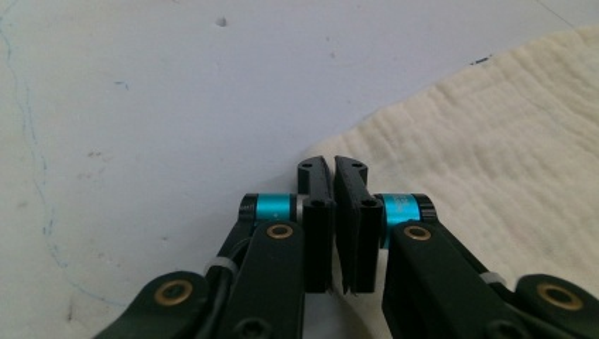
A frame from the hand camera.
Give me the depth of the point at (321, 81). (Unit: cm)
14.5 centimetres

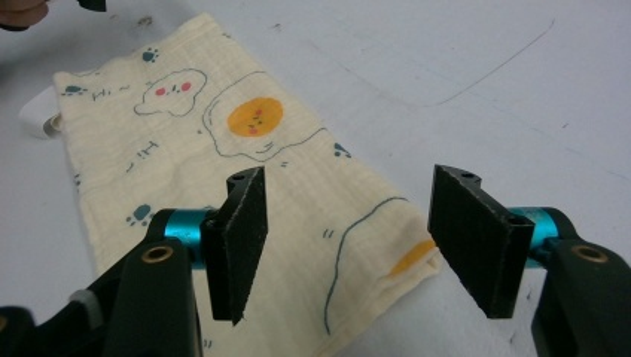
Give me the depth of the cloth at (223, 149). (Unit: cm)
20.6 centimetres

